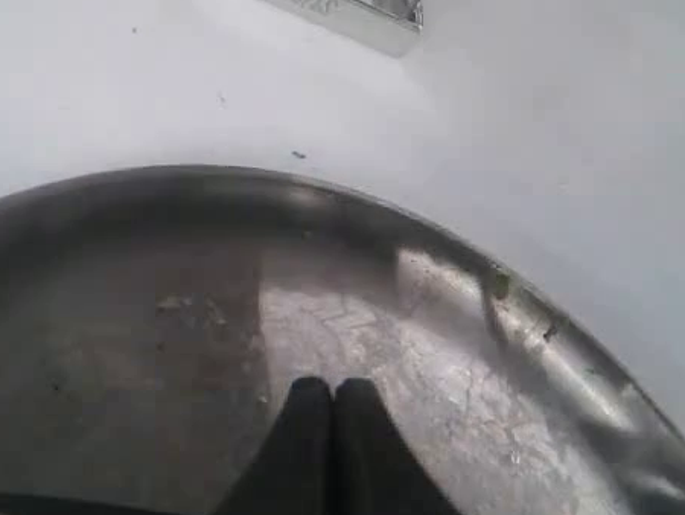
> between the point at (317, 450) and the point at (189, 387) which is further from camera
The point at (189, 387)
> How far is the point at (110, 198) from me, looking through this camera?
Approx. 17.3 cm
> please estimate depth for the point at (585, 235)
Approx. 30.1 cm
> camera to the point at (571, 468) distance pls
Approx. 20.9 cm
